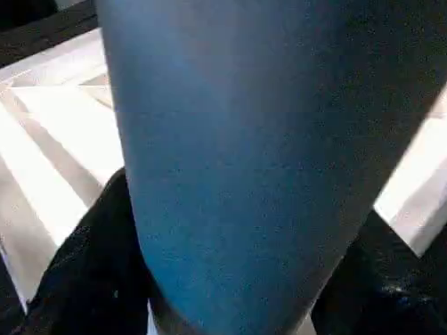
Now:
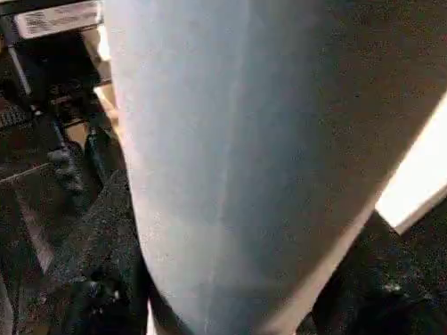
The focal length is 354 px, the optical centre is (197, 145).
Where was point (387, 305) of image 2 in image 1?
on the gripper
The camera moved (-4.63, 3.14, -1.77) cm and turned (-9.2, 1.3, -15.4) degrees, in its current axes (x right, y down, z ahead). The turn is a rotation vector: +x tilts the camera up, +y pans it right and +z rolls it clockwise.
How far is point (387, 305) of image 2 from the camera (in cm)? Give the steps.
In image 1: it moves with the camera, so can't triangulate
Estimated depth ~ 6.5 cm
